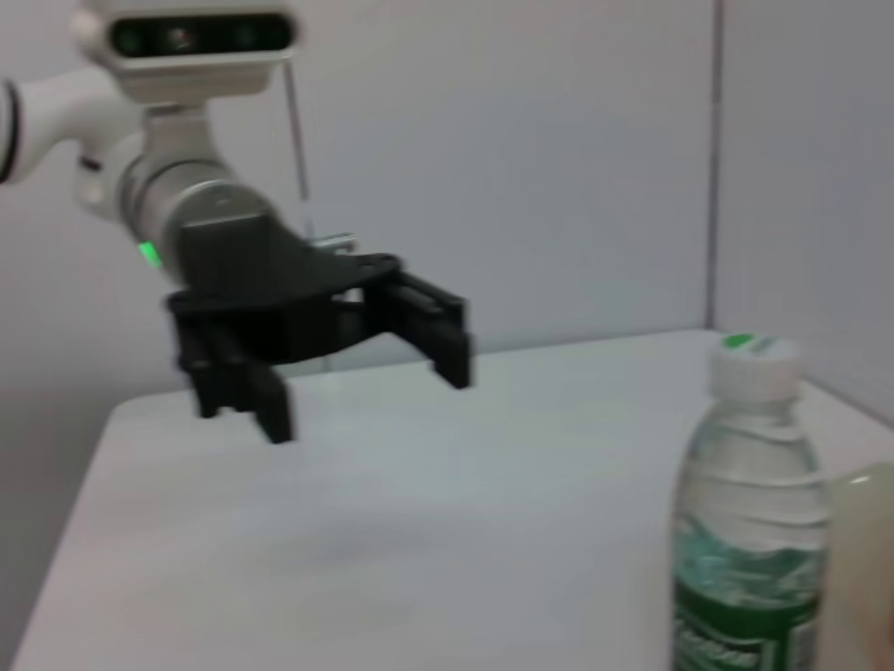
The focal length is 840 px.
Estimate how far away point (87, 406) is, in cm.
80.4
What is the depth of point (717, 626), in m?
0.332
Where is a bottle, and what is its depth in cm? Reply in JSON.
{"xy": [752, 496], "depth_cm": 31.9}
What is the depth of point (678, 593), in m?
0.346
